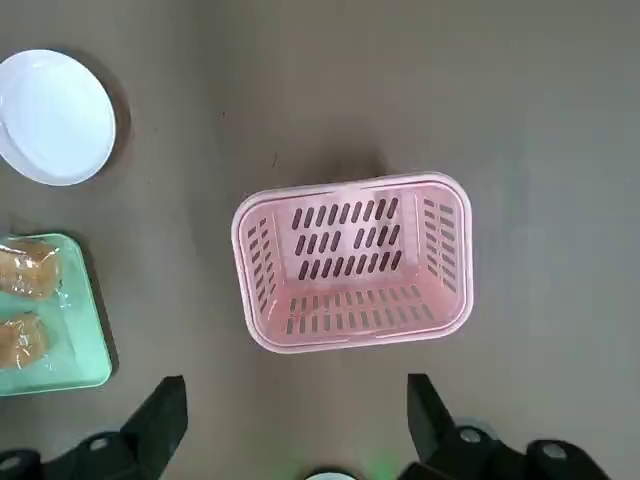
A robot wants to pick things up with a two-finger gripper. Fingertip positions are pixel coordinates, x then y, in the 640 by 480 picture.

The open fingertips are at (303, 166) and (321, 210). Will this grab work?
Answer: Yes

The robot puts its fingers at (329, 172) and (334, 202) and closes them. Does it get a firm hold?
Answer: Yes

